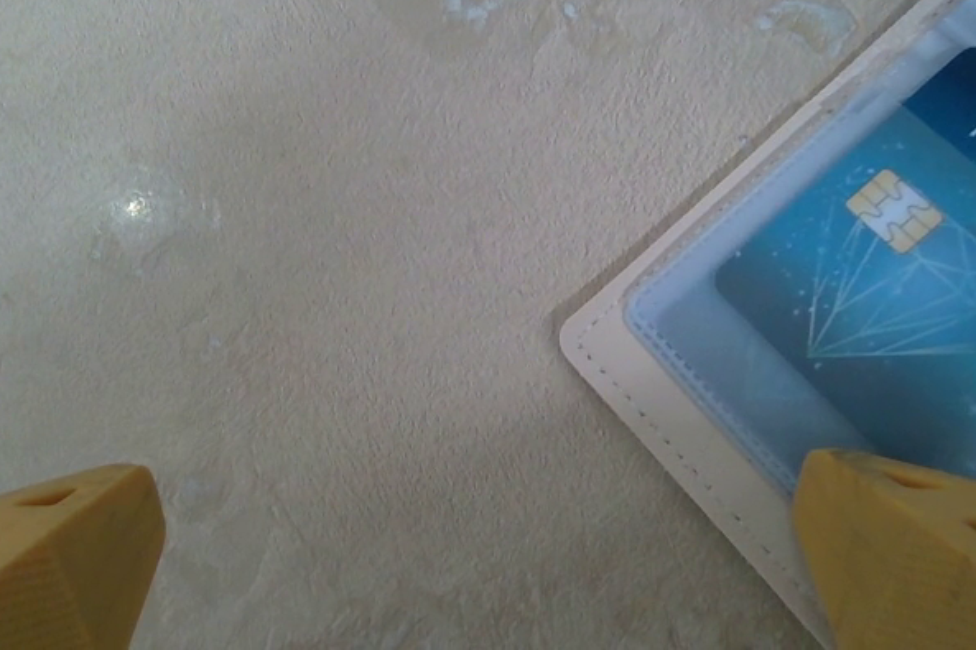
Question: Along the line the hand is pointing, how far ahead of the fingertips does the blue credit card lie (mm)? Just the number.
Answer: 15

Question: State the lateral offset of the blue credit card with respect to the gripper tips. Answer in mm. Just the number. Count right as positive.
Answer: +60

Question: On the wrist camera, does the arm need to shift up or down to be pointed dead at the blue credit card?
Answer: up

